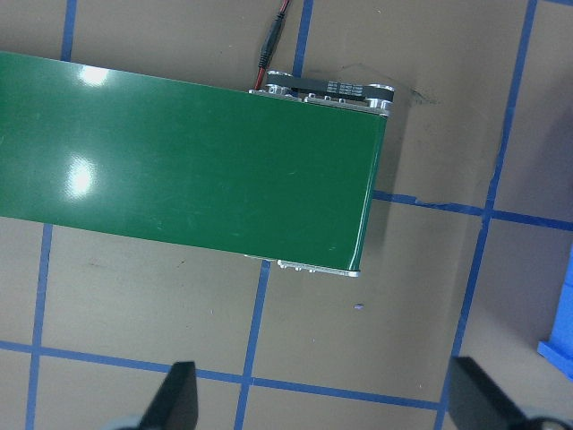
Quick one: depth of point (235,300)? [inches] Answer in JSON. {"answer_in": 18.8}
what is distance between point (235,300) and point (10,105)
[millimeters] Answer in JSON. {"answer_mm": 296}
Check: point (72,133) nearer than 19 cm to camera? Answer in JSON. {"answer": false}
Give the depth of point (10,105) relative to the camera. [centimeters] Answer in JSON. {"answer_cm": 37.4}
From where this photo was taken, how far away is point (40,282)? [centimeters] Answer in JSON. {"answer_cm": 46.9}
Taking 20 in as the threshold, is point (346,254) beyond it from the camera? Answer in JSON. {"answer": false}
